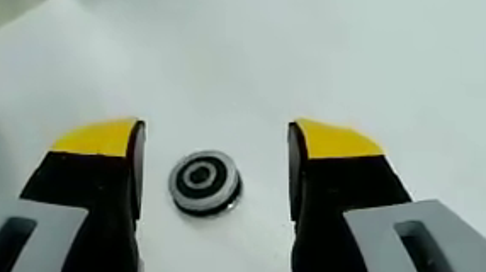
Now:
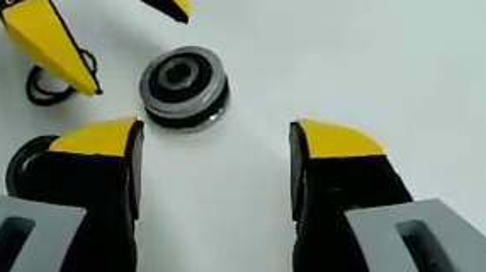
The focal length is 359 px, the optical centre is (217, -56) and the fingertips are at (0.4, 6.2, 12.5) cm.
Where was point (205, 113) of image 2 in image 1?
[223, 204]
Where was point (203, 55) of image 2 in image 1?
[218, 157]
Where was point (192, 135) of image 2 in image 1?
[211, 221]
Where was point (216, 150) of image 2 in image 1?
[231, 235]
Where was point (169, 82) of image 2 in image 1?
[192, 182]
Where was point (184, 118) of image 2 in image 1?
[205, 210]
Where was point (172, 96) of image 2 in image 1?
[195, 193]
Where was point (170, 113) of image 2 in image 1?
[193, 206]
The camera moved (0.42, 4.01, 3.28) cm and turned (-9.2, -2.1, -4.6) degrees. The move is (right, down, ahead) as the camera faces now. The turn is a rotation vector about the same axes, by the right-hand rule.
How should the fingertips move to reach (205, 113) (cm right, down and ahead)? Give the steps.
Same point in image 1: (223, 204)
Lens distortion: too large to triangulate
Depth ~ 15.0 cm
Right of the camera ~ -0.5 cm
Down from the camera ~ 7.7 cm
Offset = (right, down, depth) - fingertips = (-0.5, 7.7, 15.0) - (0.4, 6.2, 12.5) = (-0.9, 1.5, 2.5) cm
Would closing now pinch that exact spot? no
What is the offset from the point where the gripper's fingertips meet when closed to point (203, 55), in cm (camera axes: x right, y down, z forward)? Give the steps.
Same point in image 1: (218, 157)
Lens distortion: too large to triangulate
Depth ~ 17.0 cm
Right of the camera = (x - centre x) * depth / focal length = (203 - 217) * 17.0 / 359 = -0.7 cm
Down from the camera = (y - centre y) * depth / focal length = (55 - (-56)) * 17.0 / 359 = 5.3 cm
Offset = (right, down, depth) - fingertips = (-0.7, 5.3, 17.0) - (0.4, 6.2, 12.5) = (-1.1, -0.9, 4.5) cm
Would closing now pinch that exact spot? no
